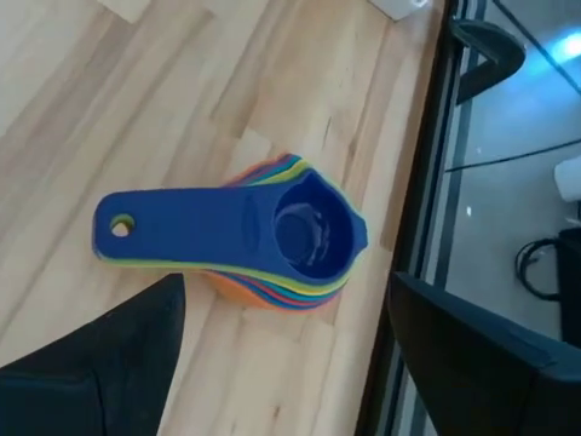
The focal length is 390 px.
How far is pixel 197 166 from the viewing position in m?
0.250

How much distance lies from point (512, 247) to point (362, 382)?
2.024m

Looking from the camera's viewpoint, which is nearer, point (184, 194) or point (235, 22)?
point (184, 194)

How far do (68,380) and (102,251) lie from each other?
117 mm

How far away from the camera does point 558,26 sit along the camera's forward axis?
2.928 meters

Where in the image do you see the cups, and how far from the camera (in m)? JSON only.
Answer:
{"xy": [258, 236], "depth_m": 0.180}

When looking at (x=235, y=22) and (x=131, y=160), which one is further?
(x=235, y=22)

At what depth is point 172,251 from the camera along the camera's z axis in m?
0.162

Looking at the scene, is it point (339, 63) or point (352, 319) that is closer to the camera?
point (352, 319)

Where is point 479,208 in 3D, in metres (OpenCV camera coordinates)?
(0.893, -0.043, 1.949)

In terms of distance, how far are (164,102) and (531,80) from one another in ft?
9.409

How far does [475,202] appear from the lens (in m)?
1.935

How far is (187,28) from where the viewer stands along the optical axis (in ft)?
0.878

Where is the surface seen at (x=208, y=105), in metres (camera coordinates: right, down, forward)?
(-0.056, -0.077, 0.264)

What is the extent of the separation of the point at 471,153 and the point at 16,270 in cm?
212.5

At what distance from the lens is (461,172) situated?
6.350ft

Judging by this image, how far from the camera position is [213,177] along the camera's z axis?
0.836 feet

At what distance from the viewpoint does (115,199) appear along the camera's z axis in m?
0.160
